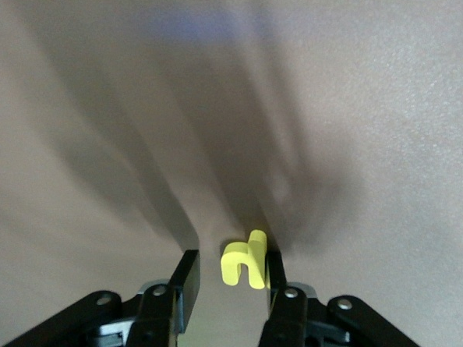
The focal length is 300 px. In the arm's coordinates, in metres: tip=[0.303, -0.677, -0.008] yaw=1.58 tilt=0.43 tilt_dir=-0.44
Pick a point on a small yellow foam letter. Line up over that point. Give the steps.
Small yellow foam letter: pixel (249, 253)
Spot straight below the gripper: (231, 277)
Offset right in the image ≈ 0.011 m
Offset up in the image ≈ 0.025 m
Image right, in the arm's axes = (cos(yaw), sin(yaw)) = (cos(1.58), sin(1.58)) = (-0.009, 1.000)
Image up, in the arm's axes = (-sin(yaw), cos(yaw)) = (-1.000, -0.009)
Move = offset right × image right + offset up × image up = 0.011 × (-0.009, 1.000) + 0.025 × (-1.000, -0.009) = (-0.025, 0.011) m
Target = tip + move = (0.303, -0.677) + (-0.025, 0.011) = (0.278, -0.666) m
Length of the move = √((-0.025)² + 0.011²) = 0.027 m
Lined up already (within 0.02 m)? 0.027 ≥ 0.02, so no
